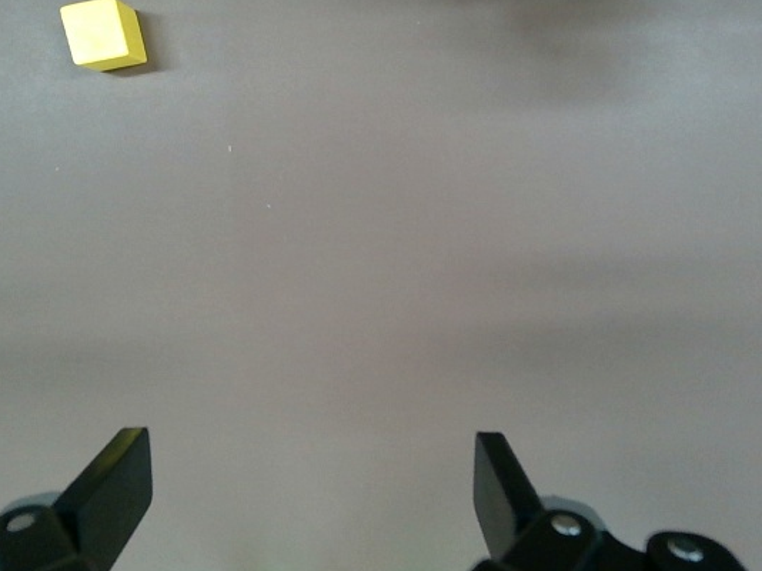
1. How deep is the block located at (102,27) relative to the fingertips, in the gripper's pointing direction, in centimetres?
33.5 centimetres
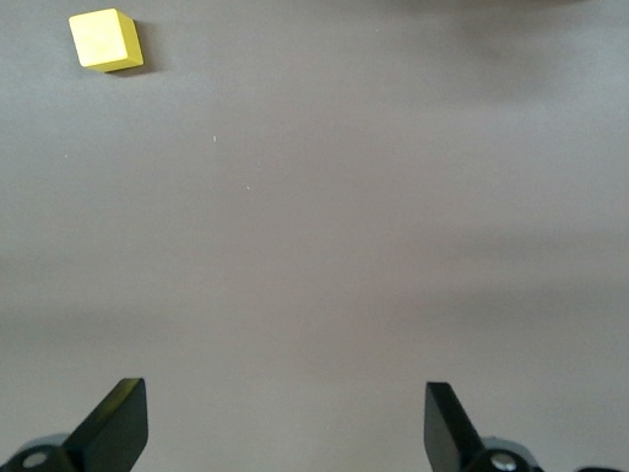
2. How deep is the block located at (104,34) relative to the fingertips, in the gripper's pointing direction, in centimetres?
33.5 centimetres
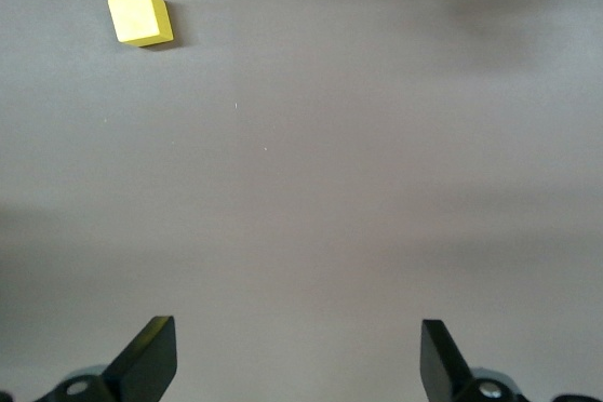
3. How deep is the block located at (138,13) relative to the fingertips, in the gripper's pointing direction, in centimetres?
33.5 centimetres
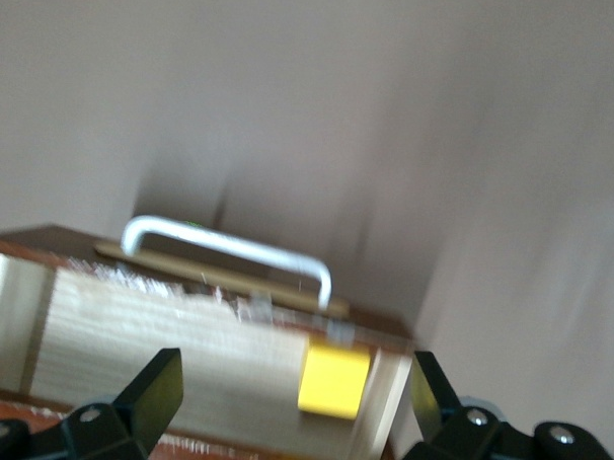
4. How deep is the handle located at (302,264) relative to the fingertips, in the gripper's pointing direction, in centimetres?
15.0 centimetres
